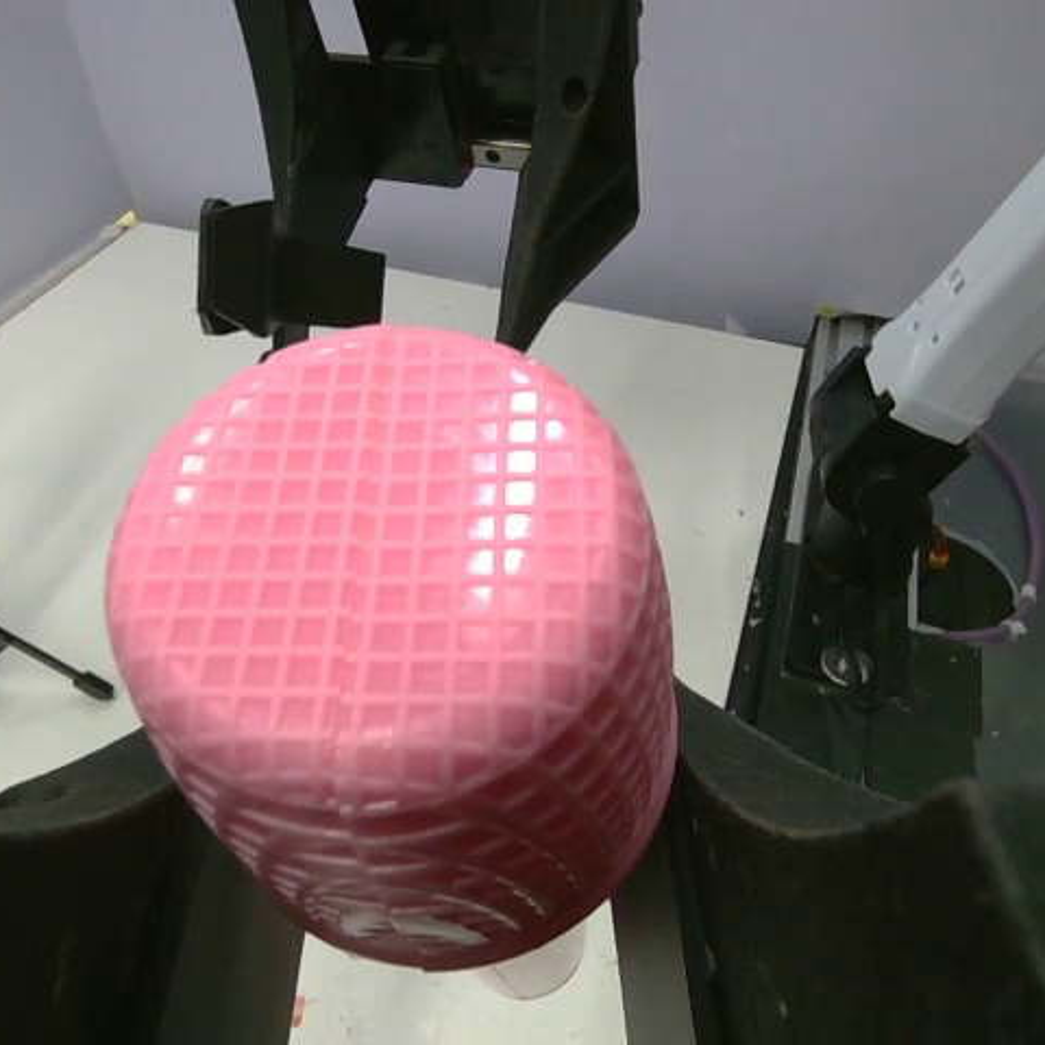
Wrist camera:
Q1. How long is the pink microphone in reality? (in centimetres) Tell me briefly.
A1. 6.2 cm, roughly.

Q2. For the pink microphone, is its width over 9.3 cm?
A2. no

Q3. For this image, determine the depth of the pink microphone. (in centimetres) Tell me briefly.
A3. Looks like 6.3 cm.

